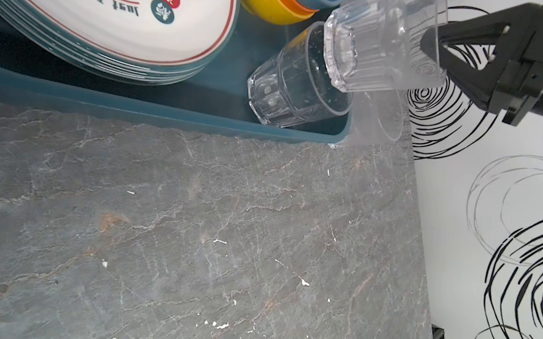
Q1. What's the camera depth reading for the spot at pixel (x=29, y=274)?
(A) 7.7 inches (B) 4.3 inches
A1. A

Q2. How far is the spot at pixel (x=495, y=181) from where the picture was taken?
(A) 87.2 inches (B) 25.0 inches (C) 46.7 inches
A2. B

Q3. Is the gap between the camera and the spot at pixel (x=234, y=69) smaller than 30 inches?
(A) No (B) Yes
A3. B

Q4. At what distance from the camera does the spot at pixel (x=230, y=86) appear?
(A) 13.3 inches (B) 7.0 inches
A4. A

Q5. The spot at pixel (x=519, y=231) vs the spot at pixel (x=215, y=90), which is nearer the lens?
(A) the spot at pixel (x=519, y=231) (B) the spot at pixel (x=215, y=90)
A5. B

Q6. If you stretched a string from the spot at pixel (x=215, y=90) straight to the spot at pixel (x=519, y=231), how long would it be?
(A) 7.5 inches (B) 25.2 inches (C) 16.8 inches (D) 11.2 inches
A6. B

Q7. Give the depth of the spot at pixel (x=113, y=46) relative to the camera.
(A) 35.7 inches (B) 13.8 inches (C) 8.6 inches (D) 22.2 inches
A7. C

